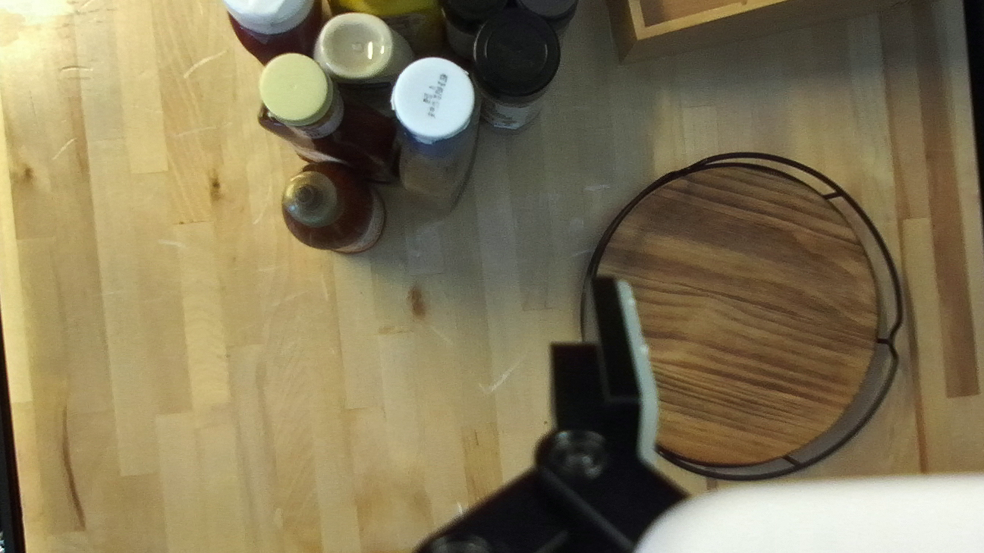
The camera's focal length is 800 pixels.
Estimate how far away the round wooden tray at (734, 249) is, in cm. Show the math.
Physical size: about 24.8 cm
Opposite edges: (698, 165), (810, 462)
Size in pixels = sqrt((810 - 698)^2 + (462 - 165)^2) = 317 px
Distance = focal length * physical size / size in pixels = 800 * 24.8 / 317 = 62.6 cm
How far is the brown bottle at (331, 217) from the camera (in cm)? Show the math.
Physical size: about 5.1 cm
Opposite edges: (324, 248), (344, 167)
Size in pixels = sqrt((344 - 324)^2 + (248 - 167)^2) = 83 px
Distance = focal length * physical size / size in pixels = 800 * 5.1 / 83 = 49.2 cm
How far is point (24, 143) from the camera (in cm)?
59.1
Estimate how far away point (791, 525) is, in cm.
7.6
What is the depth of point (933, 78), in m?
0.646
